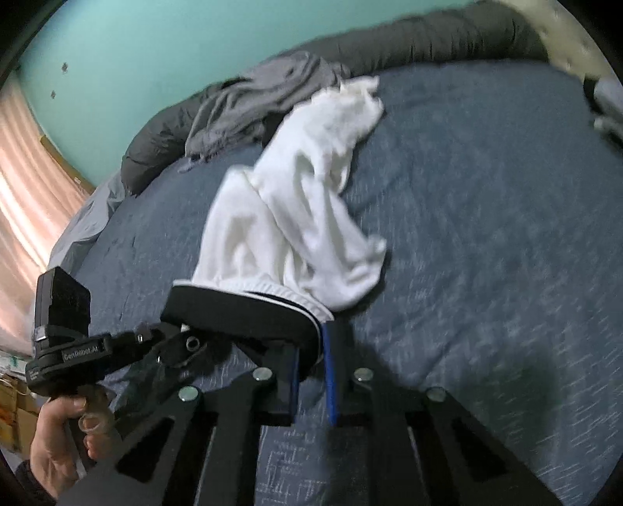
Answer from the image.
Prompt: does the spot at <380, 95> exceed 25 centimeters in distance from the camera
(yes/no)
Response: Yes.

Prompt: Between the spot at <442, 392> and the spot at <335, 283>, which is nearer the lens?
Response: The spot at <442, 392>.

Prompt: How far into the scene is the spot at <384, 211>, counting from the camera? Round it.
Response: 18 centimeters.

